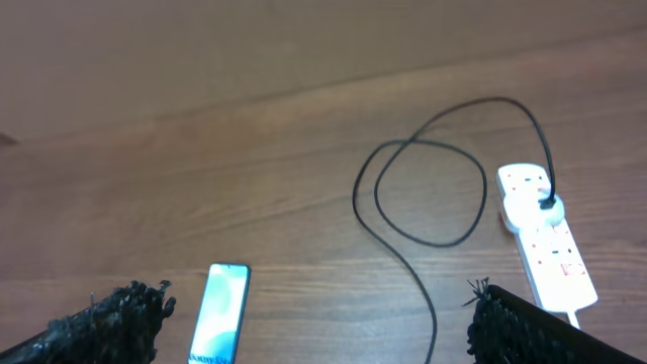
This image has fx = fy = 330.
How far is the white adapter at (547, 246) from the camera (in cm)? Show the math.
True size ≈ 21.4 cm
Edge pixels: (514, 164), (576, 318)
Apparent size = sqrt((576 - 514)^2 + (318 - 164)^2) = 166 px
Distance = focal length * true size / apparent size = 330 * 21.4 / 166 = 42.5 cm
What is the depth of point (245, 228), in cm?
58.8
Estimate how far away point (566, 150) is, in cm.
50.5
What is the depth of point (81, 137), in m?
0.835
